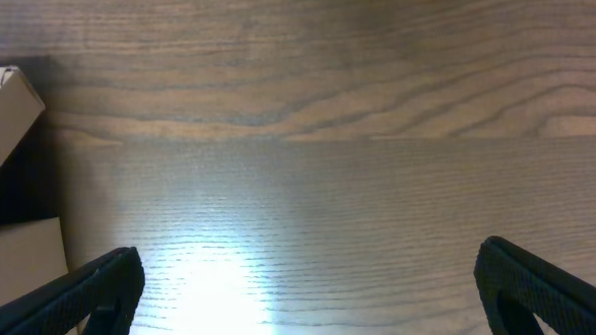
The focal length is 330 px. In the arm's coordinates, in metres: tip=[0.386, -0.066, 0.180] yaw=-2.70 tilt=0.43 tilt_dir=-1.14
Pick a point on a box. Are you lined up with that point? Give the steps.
Box: at (12, 106)
Going straight down, the gripper lands at: (301, 191)
Offset right in the image ~ -0.215 m
Offset up in the image ~ 0.066 m
Image right, in the arm's axes = (cos(yaw), sin(yaw)) = (cos(-2.70), sin(-2.70)) = (-0.904, -0.427)
Image up, in the arm's axes = (-sin(yaw), cos(yaw)) = (0.427, -0.904)
Move = offset right * image right + offset up * image up = -0.215 * (-0.904, -0.427) + 0.066 * (0.427, -0.904) = (0.223, 0.032) m
Target = tip + move = (0.386, -0.066) + (0.223, 0.032) = (0.609, -0.034) m
Distance to move = sqrt(0.223**2 + 0.032**2) = 0.225 m
Lined up (within 0.02 m)? 0.225 >= 0.02, so no
